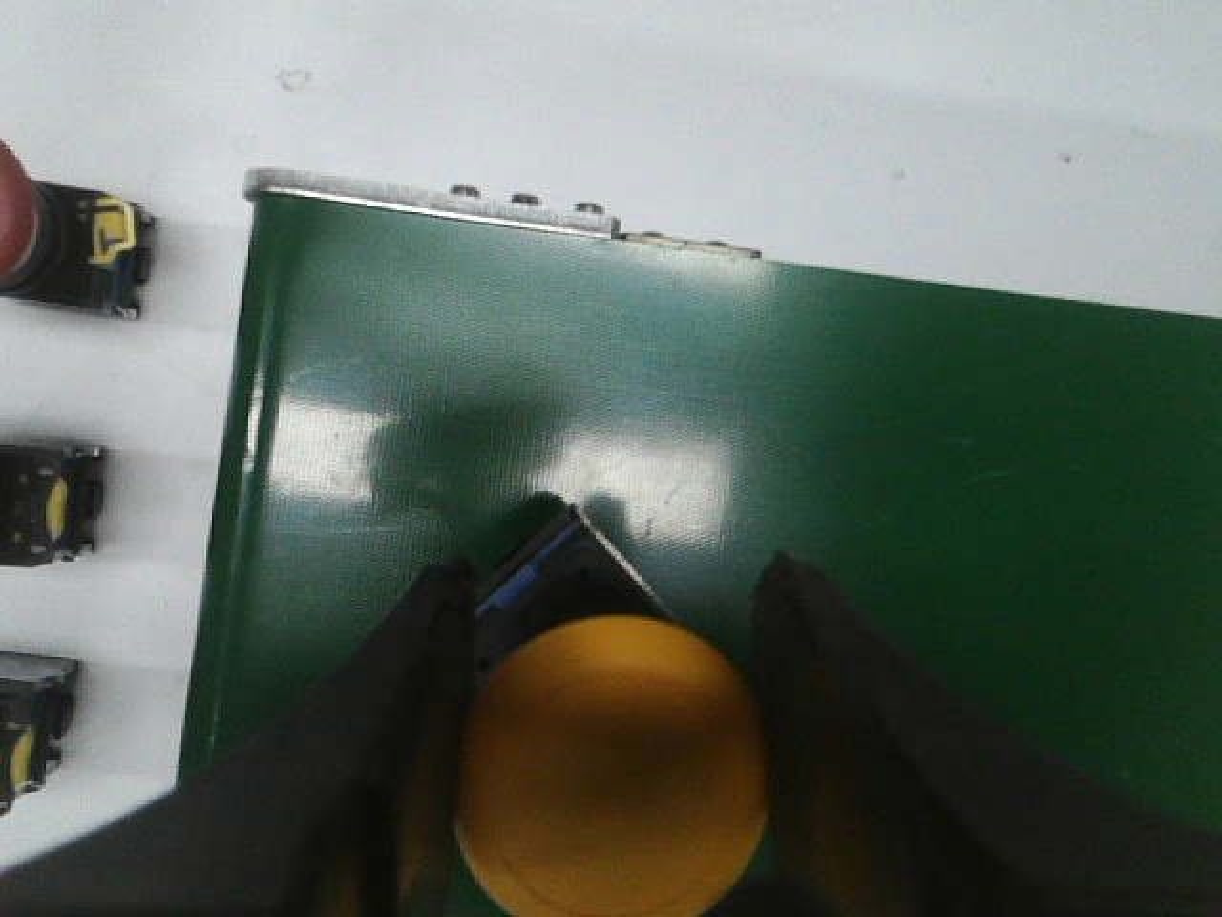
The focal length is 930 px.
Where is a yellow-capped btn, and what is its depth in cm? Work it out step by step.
Position in the image: (613, 793)
Edges: (461, 766), (764, 766)
Size in pixels = 764 − 461 = 303 px
True size ≈ 3.6 cm
Depth = focal length × true size ÷ size in pixels = 930 × 3.6 ÷ 303 = 11.0 cm
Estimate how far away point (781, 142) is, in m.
0.28
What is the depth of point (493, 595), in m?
0.16
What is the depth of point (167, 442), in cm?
25.7
